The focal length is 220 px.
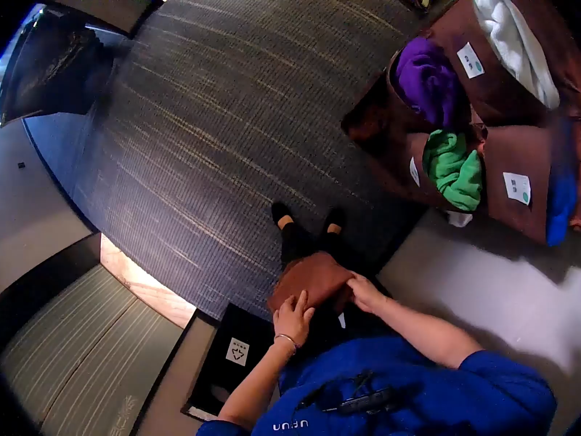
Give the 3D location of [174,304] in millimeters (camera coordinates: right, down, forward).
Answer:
(-782, 574, 1272)

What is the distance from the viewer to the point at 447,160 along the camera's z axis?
303 mm

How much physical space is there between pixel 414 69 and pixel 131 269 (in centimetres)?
172.8

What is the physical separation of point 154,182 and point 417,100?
123.4cm

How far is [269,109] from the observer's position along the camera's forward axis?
92.7 centimetres

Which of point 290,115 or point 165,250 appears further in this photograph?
point 165,250

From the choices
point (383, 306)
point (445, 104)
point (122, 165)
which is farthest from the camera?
point (122, 165)

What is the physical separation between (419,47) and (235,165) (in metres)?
0.899

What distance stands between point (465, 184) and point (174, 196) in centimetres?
121.5

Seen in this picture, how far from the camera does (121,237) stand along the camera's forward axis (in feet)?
3.754

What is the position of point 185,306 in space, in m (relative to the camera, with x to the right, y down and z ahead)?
(-0.697, 0.575, 1.269)

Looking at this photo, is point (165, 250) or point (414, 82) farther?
point (165, 250)

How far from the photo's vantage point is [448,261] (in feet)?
2.540

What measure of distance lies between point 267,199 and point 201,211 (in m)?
0.356

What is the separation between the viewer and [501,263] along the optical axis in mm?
581

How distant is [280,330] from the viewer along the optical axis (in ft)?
1.483

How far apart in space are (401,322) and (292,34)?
1.200 meters

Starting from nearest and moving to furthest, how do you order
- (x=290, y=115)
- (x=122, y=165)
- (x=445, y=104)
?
(x=445, y=104)
(x=290, y=115)
(x=122, y=165)

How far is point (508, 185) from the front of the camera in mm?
194

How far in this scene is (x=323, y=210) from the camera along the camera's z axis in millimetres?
1032

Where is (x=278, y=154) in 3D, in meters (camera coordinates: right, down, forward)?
(-0.057, -0.286, 0.982)

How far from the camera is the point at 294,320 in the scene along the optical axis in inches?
18.03
